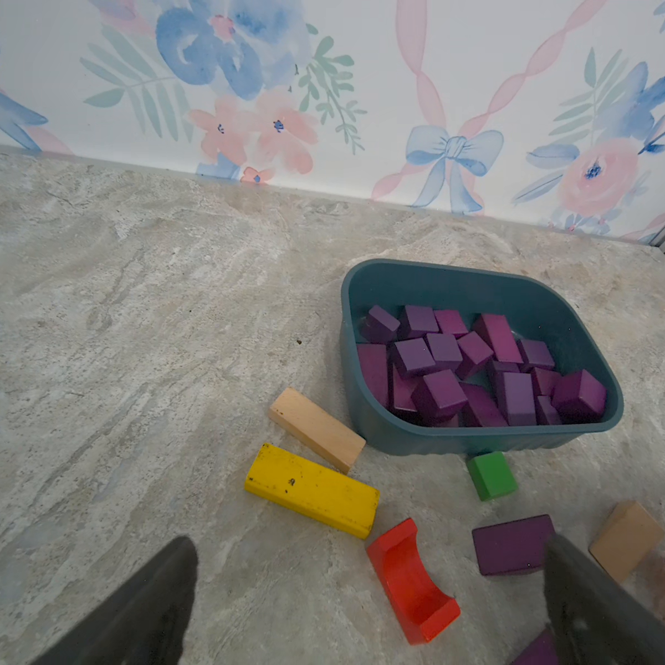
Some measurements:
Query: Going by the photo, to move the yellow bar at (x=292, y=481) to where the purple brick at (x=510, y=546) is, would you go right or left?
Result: right
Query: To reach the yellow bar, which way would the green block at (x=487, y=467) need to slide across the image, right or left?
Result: left
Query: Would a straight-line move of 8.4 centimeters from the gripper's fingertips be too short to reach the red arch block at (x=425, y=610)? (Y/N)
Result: Y
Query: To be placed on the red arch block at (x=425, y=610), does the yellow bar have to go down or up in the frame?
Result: down
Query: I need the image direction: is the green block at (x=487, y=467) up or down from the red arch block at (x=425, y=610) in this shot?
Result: up
